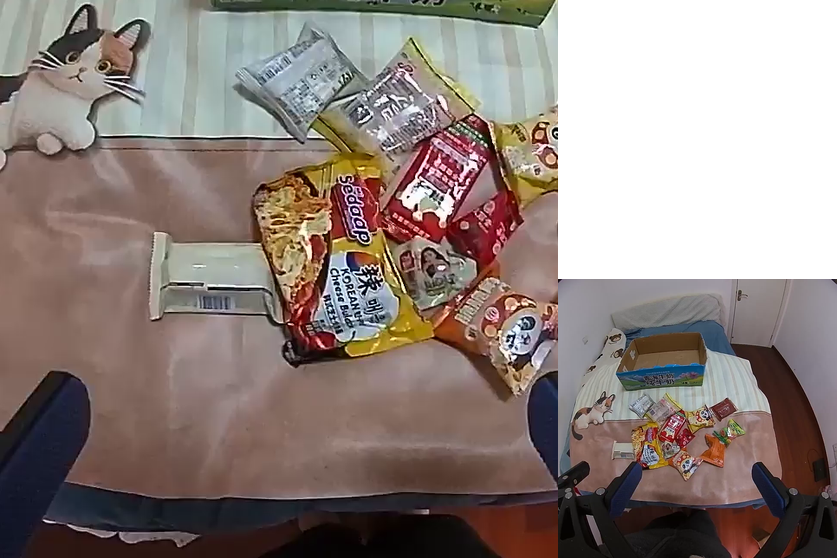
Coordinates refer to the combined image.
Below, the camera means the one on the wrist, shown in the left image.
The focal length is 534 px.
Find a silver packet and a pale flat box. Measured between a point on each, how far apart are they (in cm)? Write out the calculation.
Silver packet: pixel (298, 80), depth ~ 43.9 cm
Pale flat box: pixel (205, 282), depth ~ 42.1 cm
Difference in the image plane ~ 18.4 cm
Depth difference = 43.9 - 42.1 = 1.8 cm
Straight-line distance = sqrt(difference in the image plane**2 + depth difference**2) = sqrt(18.4**2 + 1.8**2) = 18.5 cm
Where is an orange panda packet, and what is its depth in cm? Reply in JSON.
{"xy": [507, 326], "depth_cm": 37.9}
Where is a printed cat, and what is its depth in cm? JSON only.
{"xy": [26, 101], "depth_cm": 43.7}
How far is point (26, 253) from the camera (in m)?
0.418
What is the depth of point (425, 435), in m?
0.381
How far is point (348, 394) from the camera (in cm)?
39.8
